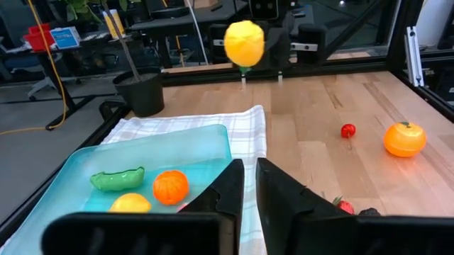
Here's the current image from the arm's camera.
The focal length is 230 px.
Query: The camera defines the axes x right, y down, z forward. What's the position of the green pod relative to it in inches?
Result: (-7.0, 3.2, 14.2)
